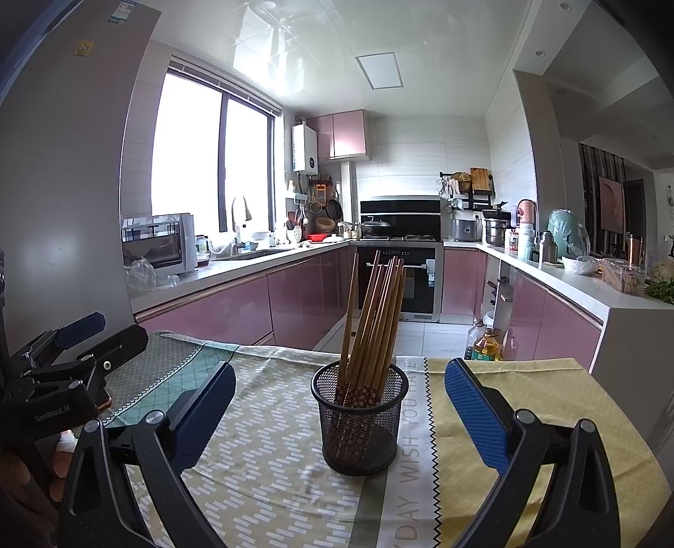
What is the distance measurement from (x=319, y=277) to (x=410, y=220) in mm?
1311

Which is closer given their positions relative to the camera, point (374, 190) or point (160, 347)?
point (160, 347)

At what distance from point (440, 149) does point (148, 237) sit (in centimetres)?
286.8

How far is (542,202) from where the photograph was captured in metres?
1.265

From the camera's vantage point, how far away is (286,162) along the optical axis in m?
2.355

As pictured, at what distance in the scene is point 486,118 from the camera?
2.054 meters

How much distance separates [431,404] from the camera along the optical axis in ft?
1.027

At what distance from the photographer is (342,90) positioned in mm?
1913

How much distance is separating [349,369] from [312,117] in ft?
10.278

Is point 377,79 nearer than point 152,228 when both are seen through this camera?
No

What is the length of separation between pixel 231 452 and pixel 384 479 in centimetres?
17.3

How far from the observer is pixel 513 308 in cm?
117.7

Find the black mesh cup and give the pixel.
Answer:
(359, 417)

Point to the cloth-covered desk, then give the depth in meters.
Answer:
(261, 455), 0.240 meters

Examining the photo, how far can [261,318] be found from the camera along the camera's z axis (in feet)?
4.040

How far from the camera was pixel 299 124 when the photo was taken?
2.399 meters

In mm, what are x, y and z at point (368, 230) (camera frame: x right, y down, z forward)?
(301, -627, 2602)

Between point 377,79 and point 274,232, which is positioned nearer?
point 377,79

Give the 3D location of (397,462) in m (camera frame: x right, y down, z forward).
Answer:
(0.062, 0.181, 0.226)
